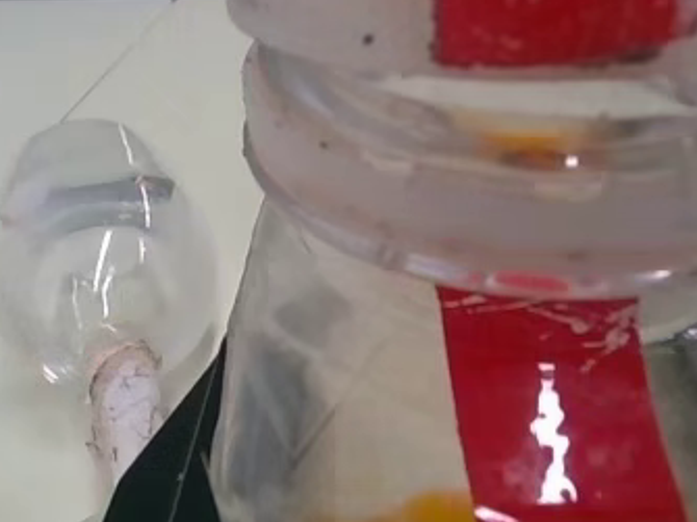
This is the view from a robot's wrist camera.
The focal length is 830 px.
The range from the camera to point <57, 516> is 22.4 centimetres.
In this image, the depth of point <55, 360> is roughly 23.2 centimetres.
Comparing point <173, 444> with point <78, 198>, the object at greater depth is point <78, 198>.
